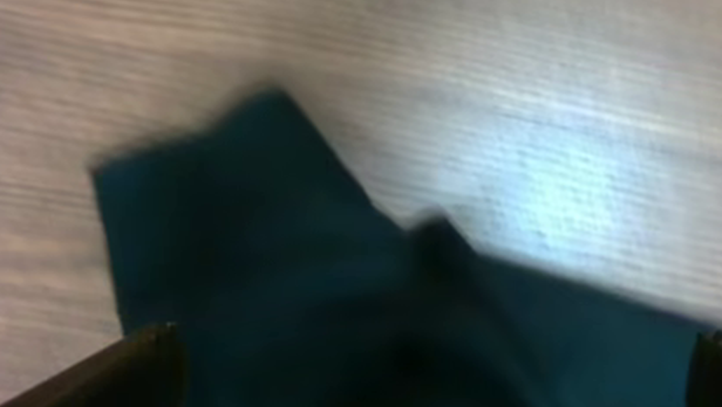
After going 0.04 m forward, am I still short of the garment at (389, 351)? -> Yep
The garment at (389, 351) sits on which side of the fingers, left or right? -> I'm going with left.
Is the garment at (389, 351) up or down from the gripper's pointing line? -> Move down.
